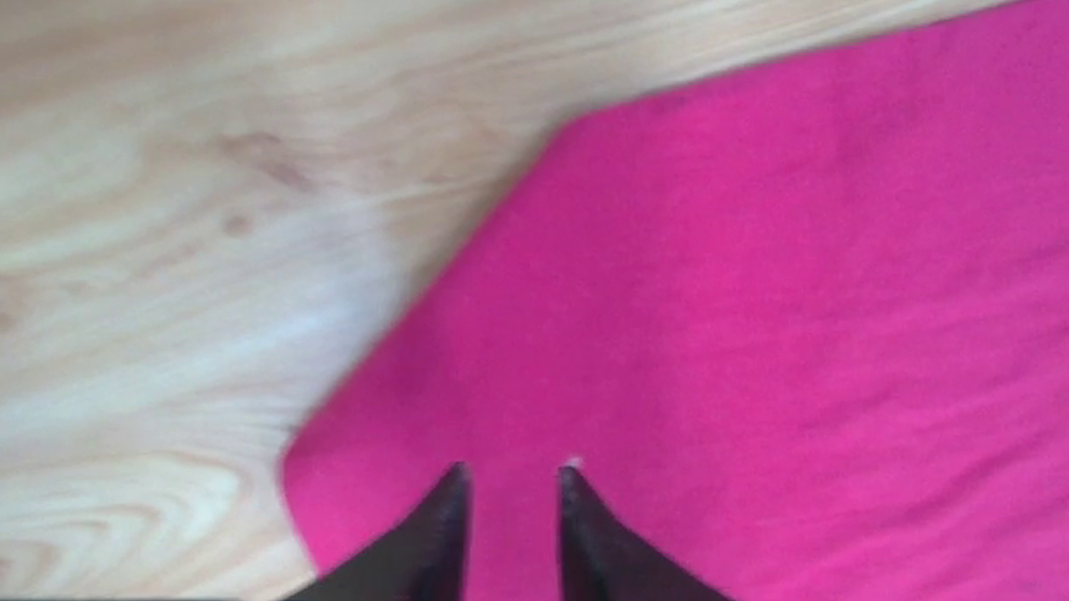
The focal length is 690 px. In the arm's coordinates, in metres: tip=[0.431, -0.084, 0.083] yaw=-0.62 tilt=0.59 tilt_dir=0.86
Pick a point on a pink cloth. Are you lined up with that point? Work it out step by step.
Pink cloth: pixel (770, 293)
Where the gripper would land: (500, 401)
Error right in the image: about 0.084 m
Error up in the image: about 0.034 m
Image right, in the arm's axes = (cos(yaw), sin(yaw)) = (cos(-0.62), sin(-0.62)) = (0.814, -0.581)
Image up, in the arm's axes = (-sin(yaw), cos(yaw)) = (0.581, 0.814)
Move = error right * image right + error up * image up = 0.084 * (0.814, -0.581) + 0.034 * (0.581, 0.814) = (0.088, -0.021) m
Target = tip + move = (0.431, -0.084) + (0.088, -0.021) = (0.519, -0.105) m
Distance to move = sqrt(0.088^2 + (-0.021)^2) = 0.090 m
Lined up (within 0.02 m)? 0.090 >= 0.02, so no
